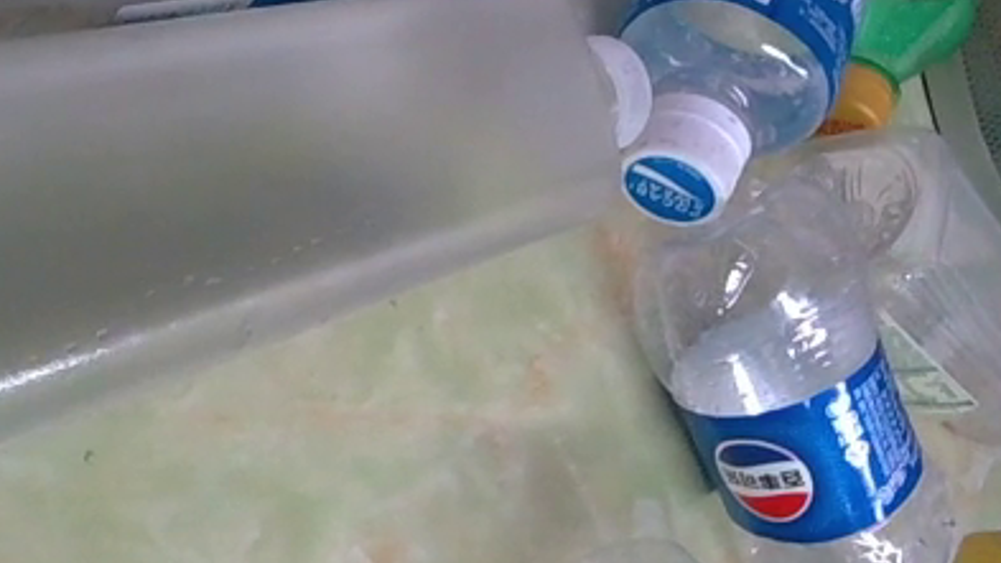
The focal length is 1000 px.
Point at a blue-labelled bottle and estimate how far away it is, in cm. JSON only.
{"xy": [803, 449], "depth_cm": 25.3}
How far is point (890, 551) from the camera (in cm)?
26.2
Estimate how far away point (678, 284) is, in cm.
25.5
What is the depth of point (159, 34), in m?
0.154
